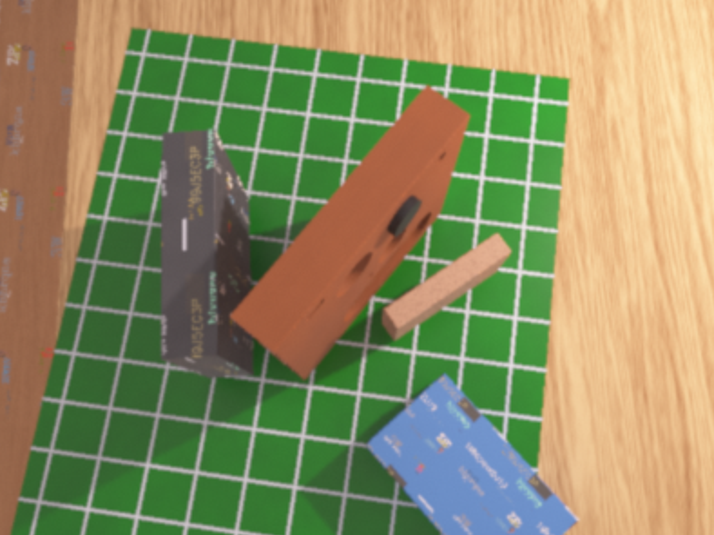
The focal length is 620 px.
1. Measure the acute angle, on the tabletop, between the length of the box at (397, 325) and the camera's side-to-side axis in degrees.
34 deg
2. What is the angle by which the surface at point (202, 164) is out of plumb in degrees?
90 deg
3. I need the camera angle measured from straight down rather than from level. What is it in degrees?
16 deg
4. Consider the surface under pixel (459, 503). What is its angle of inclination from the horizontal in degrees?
0 deg
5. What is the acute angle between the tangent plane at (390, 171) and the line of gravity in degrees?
90 deg
